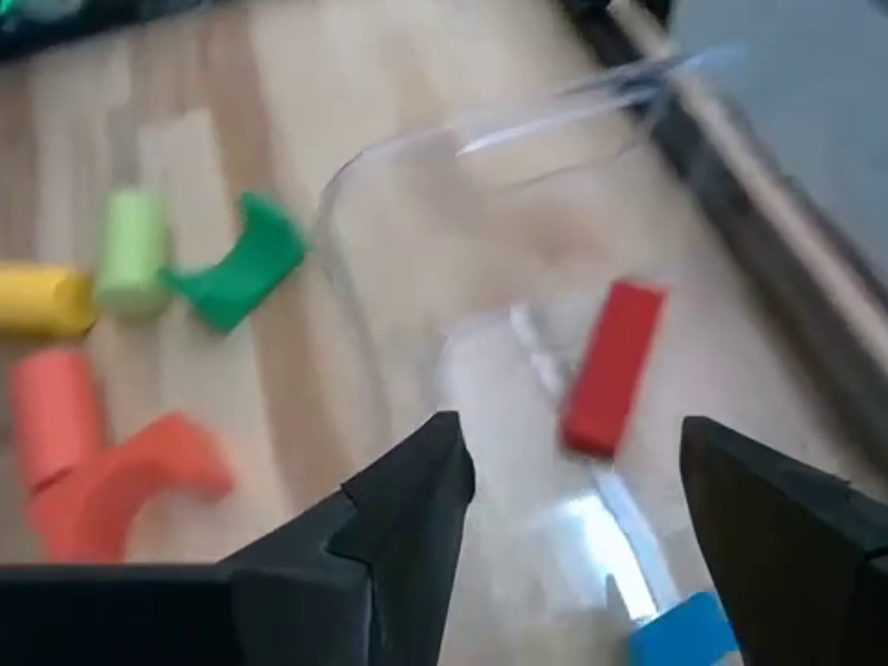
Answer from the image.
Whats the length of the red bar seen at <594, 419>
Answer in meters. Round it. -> 0.08 m
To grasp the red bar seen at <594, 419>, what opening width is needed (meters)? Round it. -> 0.02 m
